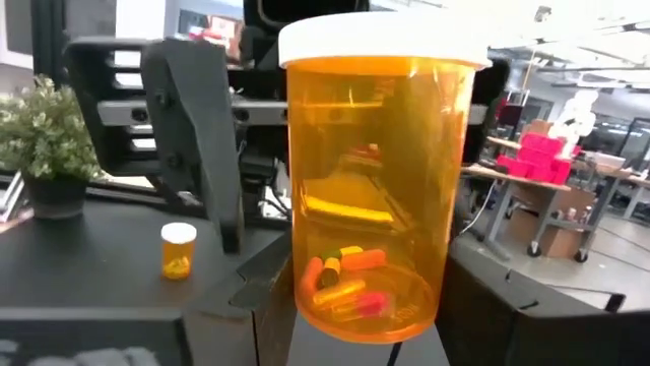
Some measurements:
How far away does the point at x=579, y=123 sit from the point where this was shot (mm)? The point at x=579, y=123 appears at a camera distance of 2786 millimetres.
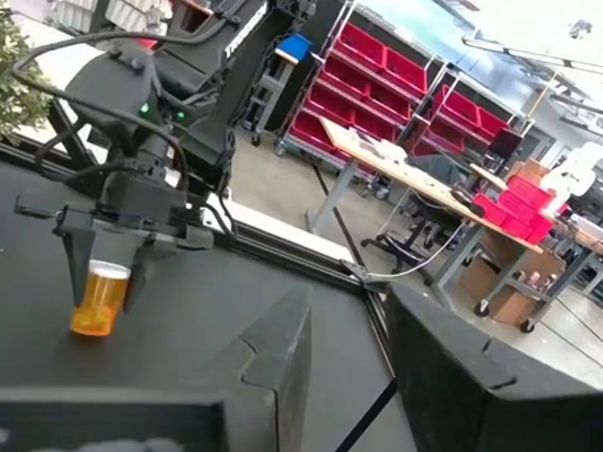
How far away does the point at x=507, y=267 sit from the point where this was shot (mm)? The point at x=507, y=267 appears at a camera distance of 3317 millimetres.
